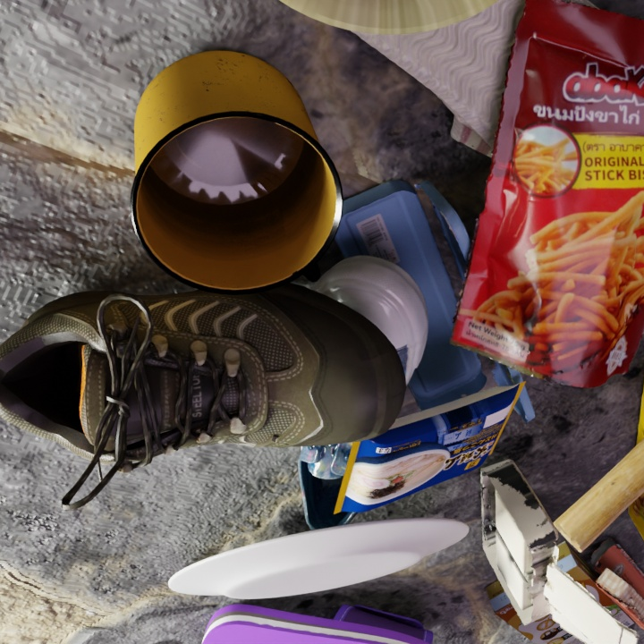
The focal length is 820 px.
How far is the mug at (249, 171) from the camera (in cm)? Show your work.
Edges: (236, 51), (236, 292)
Actual span across the view ≈ 13.0 cm
Span in pixels = 292 − 51 = 241 px
Depth = focal length × actual span / span in pixels = 820 × 13.0 / 241 = 44.2 cm
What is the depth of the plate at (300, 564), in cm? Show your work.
Edges: (167, 585), (466, 536)
Actual span across the view ≈ 24.7 cm
Span in pixels = √((466 − 167)² + (585 − 536)²) = 303 px
Depth = focal length × actual span / span in pixels = 820 × 24.7 / 303 = 66.8 cm
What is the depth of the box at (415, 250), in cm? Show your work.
Edges: (375, 187), (479, 392)
Actual span across the view ≈ 15.9 cm
Span in pixels = √((479 − 375)² + (392 − 187)²) = 230 px
Depth = focal length × actual span / span in pixels = 820 × 15.9 / 230 = 56.7 cm
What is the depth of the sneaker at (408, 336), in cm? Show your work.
Edges: (358, 256), (346, 522)
Actual span across the view ≈ 18.4 cm
Span in pixels = √((358 − 346)² + (522 − 256)²) = 266 px
Depth = focal length × actual span / span in pixels = 820 × 18.4 / 266 = 56.7 cm
